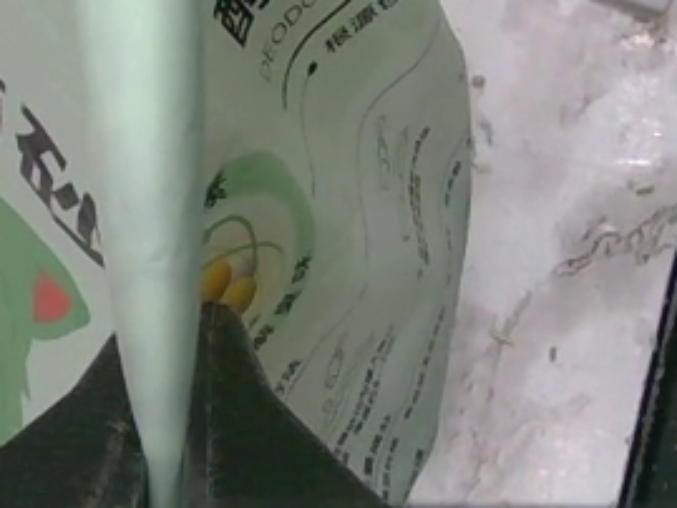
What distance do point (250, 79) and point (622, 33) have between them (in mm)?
227

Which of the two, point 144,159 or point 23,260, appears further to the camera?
point 23,260

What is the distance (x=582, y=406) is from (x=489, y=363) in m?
0.03

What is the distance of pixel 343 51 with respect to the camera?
0.17 metres

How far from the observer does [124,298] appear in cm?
11.0

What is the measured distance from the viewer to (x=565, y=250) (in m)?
0.34

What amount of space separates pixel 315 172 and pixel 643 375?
196mm

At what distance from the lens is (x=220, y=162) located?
0.481 feet

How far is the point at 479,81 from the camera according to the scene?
0.35m

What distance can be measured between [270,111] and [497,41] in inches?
7.99

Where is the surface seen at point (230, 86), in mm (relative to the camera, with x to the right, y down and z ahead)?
(-15, -23, 145)

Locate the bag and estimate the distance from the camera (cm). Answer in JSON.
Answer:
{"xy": [169, 1], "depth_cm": 10.6}

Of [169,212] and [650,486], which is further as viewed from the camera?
[650,486]

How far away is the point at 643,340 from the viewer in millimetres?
343

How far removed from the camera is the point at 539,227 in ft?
1.13

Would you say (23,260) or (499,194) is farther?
(499,194)

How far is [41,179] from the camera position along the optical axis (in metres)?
0.16

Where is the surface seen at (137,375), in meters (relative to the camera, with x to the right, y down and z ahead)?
(-0.020, 0.012, 0.107)
